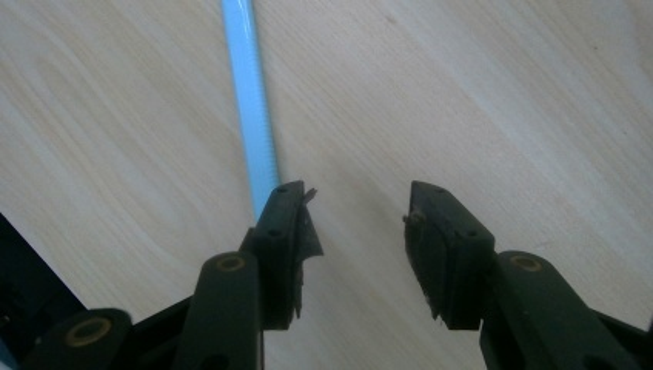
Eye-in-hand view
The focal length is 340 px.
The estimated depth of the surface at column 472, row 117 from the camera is 133 mm.
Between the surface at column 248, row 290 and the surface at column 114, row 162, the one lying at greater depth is the surface at column 114, row 162.
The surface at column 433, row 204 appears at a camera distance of 84 mm.
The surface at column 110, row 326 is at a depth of 54 mm.
